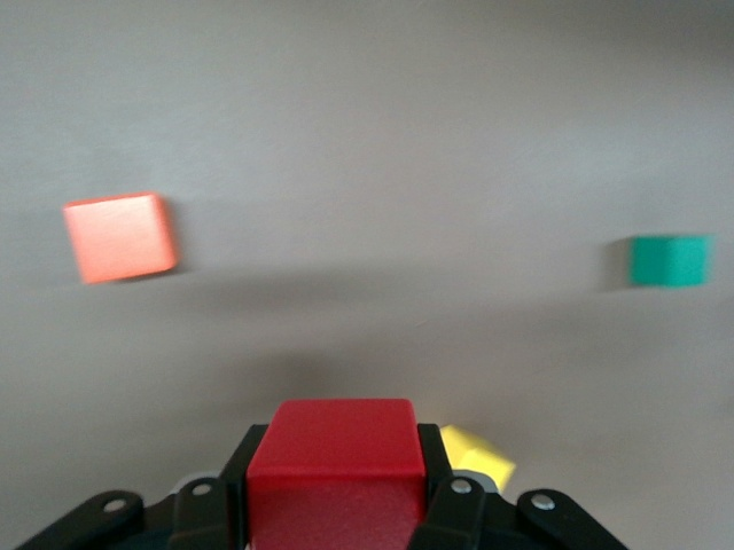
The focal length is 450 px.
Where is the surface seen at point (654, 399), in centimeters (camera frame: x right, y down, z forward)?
(32.4, 13.7, 50.4)

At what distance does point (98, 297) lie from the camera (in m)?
0.31

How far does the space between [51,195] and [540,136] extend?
40.0 cm

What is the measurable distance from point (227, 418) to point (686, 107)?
55.0 centimetres

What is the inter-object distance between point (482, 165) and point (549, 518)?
34.1 centimetres

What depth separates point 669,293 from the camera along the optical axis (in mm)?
492

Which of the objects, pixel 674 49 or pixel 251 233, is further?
pixel 674 49

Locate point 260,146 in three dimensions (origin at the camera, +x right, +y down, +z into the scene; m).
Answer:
(-0.083, -0.101, 0.336)

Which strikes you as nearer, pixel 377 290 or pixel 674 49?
pixel 377 290

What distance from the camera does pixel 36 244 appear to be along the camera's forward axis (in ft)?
0.97

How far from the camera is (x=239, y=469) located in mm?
127

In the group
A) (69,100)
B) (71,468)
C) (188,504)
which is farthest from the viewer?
(71,468)

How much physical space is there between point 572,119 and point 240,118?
30.7 centimetres

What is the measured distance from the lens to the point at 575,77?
41.8 centimetres

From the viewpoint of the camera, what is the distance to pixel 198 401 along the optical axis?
0.34 metres

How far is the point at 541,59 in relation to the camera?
1.327ft

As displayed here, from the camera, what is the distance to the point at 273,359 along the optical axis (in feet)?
1.17

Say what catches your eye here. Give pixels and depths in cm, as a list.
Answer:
- red block (332, 460): 11.7 cm
- orange cube (119, 237): 27.3 cm
